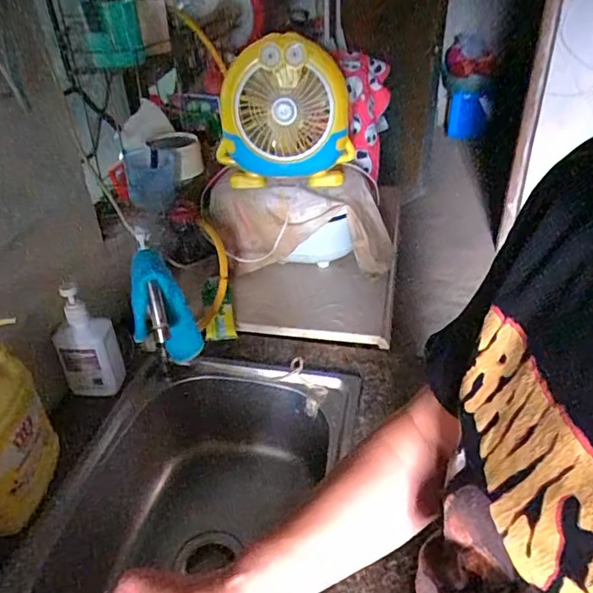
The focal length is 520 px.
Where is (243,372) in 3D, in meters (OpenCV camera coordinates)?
(-0.092, 0.131, 0.897)

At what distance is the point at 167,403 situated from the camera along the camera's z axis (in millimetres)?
905

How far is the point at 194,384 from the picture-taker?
90.9 centimetres

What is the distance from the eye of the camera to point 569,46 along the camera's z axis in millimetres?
1865

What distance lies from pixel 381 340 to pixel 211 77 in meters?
0.886

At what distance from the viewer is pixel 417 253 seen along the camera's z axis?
2.611 m

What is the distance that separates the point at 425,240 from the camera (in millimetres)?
2694

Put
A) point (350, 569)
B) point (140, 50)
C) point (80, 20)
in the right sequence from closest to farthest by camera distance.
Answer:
point (350, 569), point (80, 20), point (140, 50)

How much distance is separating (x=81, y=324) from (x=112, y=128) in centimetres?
47.8

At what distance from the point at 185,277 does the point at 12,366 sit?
0.471 metres

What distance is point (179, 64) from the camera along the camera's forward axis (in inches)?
47.88

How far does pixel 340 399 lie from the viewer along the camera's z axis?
0.839 metres

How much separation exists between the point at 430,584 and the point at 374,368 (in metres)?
0.593

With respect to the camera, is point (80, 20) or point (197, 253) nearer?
point (80, 20)

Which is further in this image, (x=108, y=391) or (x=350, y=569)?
(x=108, y=391)

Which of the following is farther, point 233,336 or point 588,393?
point 233,336

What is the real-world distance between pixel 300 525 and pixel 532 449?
0.679 feet

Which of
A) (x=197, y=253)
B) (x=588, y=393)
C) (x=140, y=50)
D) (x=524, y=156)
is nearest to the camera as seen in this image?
(x=588, y=393)

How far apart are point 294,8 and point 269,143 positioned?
766 mm

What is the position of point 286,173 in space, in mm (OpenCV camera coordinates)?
(-20, -248, 1043)

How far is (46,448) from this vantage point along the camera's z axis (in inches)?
27.24

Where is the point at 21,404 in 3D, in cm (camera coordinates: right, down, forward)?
(-34.7, 13.7, 65.2)

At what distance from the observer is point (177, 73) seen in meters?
1.246
